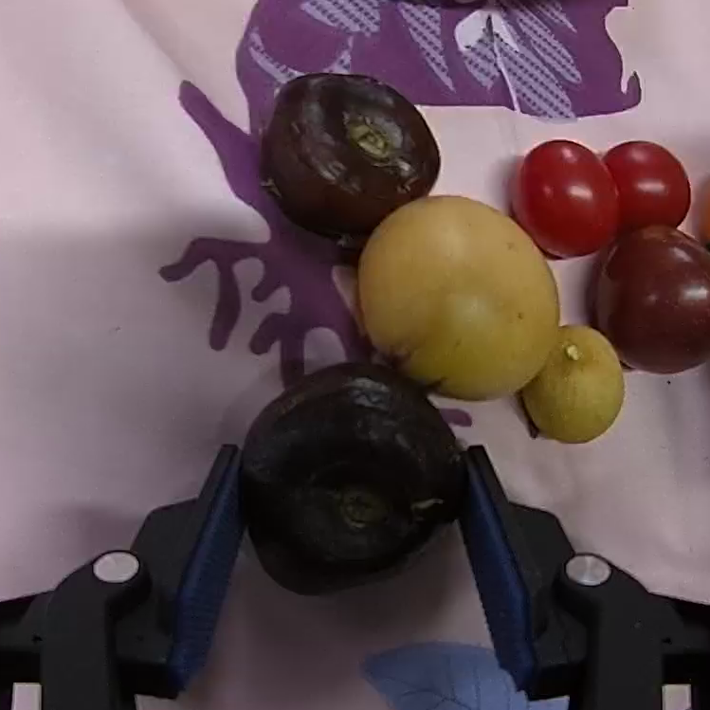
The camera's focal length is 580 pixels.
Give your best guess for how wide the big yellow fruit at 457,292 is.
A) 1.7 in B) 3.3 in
A) 1.7 in
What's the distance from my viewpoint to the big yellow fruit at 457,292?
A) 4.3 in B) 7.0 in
A) 4.3 in
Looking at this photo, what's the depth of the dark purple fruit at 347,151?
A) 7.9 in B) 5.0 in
B) 5.0 in
